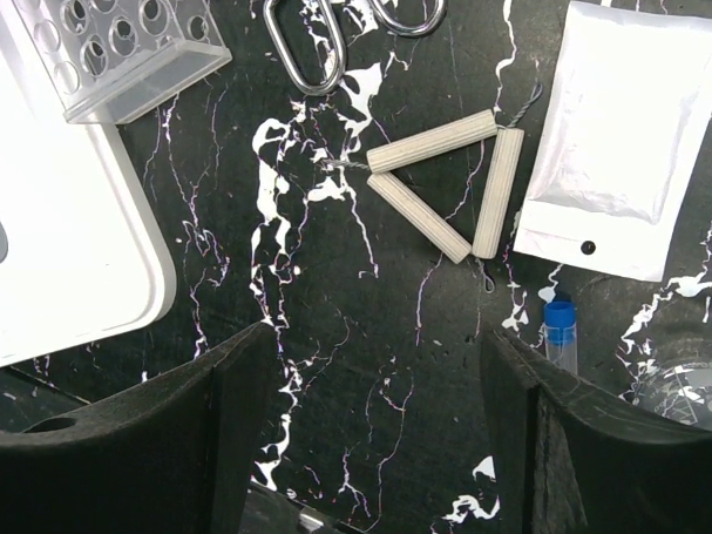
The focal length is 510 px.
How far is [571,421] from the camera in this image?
0.236 ft

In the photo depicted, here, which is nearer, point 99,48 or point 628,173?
point 628,173

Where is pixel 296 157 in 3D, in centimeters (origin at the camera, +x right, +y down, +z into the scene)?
(-2.8, -5.2, 24.6)

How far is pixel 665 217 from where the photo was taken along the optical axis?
18.8 cm

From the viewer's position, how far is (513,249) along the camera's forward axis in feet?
0.717

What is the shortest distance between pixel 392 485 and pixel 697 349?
0.557 ft

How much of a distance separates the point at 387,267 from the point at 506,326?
0.204 feet

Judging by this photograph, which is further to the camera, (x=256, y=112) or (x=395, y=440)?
(x=395, y=440)

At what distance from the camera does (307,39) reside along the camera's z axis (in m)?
0.228

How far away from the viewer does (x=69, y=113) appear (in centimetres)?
24.3

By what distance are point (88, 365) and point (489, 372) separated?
0.301 metres

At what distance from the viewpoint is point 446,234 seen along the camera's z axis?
0.721 feet

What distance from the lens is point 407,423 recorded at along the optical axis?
0.866ft

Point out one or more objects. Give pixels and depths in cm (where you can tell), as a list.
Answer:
- white triangle (448, 187): 22.2 cm
- blue-capped tube (563, 332): 20.8 cm
- clear dish (694, 392)
- white pouch (630, 141): 18.6 cm

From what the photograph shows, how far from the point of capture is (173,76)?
0.774 ft

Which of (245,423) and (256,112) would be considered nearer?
(245,423)

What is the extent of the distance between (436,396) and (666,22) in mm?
186

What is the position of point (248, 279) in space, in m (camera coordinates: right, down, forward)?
(-0.057, 0.007, 0.277)
